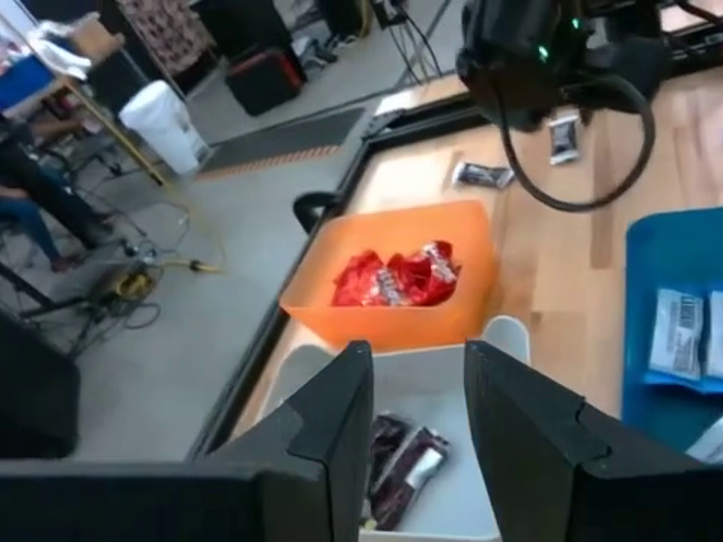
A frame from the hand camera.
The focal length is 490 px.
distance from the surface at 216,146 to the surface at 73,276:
1.59 m.
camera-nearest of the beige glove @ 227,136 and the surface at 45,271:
No beige glove in this image.
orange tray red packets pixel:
399,279
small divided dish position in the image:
No small divided dish in this image.
